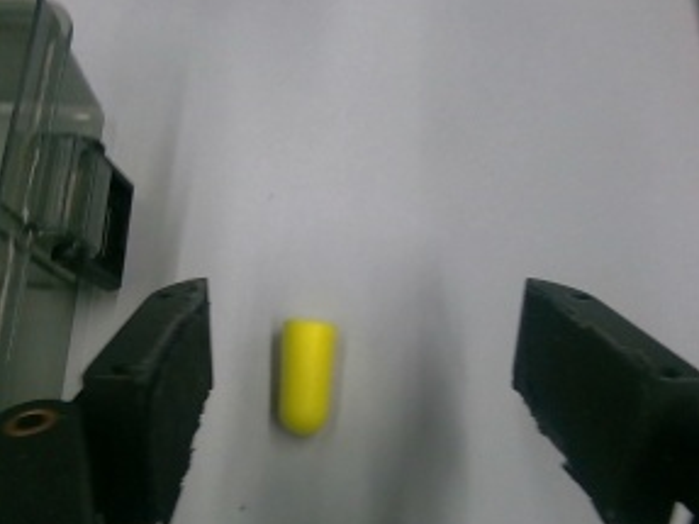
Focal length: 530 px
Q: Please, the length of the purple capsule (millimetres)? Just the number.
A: not in view
